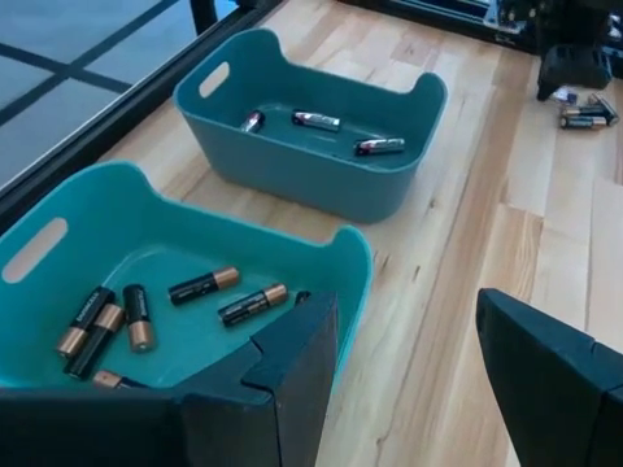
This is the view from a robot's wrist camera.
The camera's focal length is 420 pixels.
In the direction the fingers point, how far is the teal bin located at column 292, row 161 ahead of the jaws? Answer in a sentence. The fingertips would draw even with the teal bin located at column 292, row 161 after a forward move of 0.224 m.
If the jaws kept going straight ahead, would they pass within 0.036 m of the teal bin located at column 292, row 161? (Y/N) N
